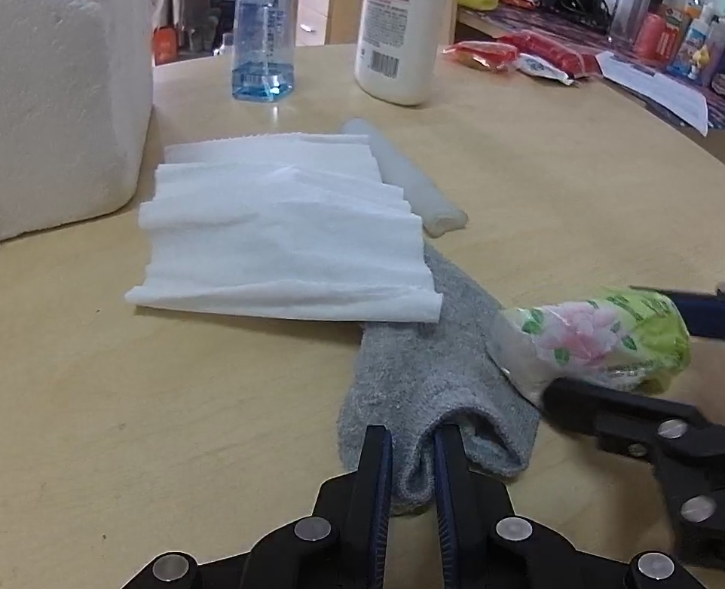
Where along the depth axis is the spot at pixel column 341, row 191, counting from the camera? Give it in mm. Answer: 189
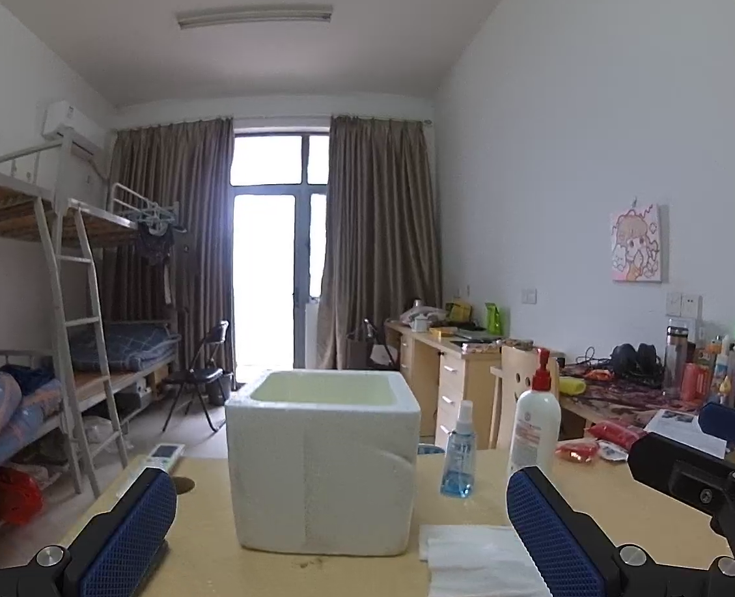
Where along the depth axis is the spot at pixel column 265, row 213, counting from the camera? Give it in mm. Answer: 3840
